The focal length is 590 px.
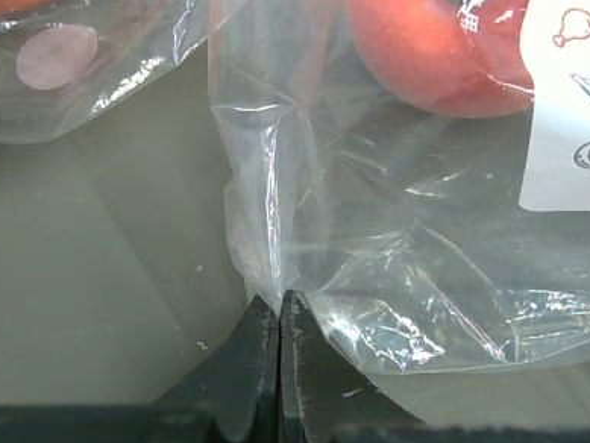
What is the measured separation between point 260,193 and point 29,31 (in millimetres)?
68

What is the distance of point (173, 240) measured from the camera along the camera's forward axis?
158mm

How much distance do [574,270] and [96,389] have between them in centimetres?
12.4

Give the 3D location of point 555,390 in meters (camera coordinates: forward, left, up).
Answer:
(0.157, -0.069, -0.045)

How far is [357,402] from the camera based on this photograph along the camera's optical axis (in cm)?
8.2

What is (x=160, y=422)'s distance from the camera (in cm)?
3.4

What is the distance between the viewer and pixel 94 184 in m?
0.161

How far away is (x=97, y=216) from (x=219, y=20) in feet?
0.198

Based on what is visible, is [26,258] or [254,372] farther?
[26,258]

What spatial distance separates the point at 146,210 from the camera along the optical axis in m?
0.161

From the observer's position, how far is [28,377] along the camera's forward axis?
0.452ft

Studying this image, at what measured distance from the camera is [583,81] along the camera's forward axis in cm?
9.7

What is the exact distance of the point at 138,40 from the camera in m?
0.150

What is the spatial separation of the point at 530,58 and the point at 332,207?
65 mm

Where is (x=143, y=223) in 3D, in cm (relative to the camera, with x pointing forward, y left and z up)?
(15.9, 4.1, -0.1)

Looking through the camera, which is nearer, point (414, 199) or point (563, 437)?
point (563, 437)

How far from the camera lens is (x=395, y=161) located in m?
0.153

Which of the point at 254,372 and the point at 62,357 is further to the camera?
the point at 62,357

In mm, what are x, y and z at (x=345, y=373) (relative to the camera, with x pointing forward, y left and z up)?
(95, -8, -24)

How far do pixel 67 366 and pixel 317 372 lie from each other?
0.075 metres

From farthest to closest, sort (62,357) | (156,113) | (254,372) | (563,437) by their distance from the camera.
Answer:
(156,113) → (62,357) → (254,372) → (563,437)

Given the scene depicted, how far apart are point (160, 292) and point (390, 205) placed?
2.51 inches

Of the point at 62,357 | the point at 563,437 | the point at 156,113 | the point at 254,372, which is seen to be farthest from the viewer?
the point at 156,113
